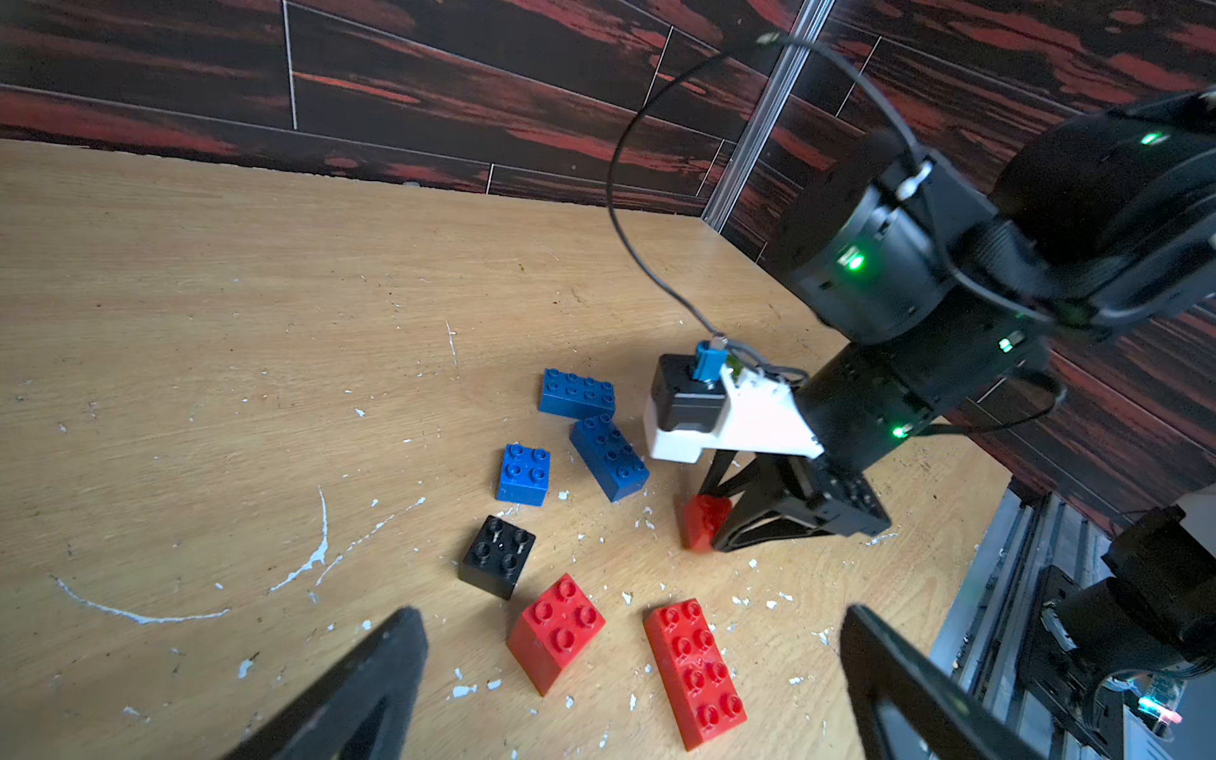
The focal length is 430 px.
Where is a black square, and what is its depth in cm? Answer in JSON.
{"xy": [498, 555], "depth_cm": 24.0}
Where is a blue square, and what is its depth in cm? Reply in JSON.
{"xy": [524, 473], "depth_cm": 28.3}
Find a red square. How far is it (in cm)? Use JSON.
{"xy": [558, 631], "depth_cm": 20.5}
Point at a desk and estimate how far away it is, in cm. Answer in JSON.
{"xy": [197, 330], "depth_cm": 29.0}
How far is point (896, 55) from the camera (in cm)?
65.3
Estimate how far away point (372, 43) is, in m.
0.45
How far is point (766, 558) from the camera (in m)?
0.34
